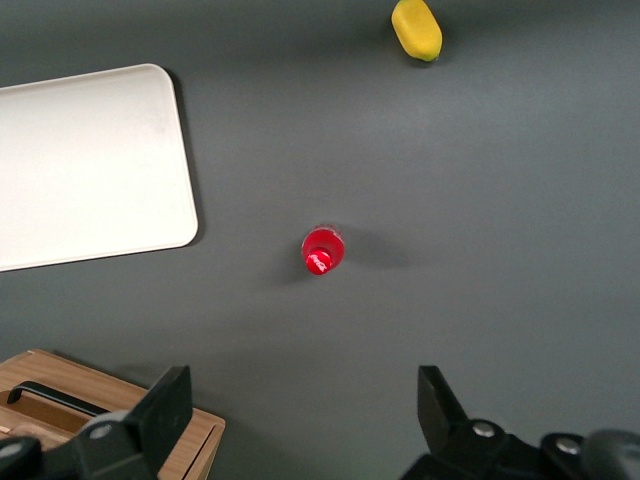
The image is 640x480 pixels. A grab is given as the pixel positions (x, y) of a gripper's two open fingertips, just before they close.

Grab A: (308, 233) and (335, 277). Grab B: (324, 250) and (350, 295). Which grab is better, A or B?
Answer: A

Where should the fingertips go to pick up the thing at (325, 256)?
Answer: [[296, 246], [342, 255]]

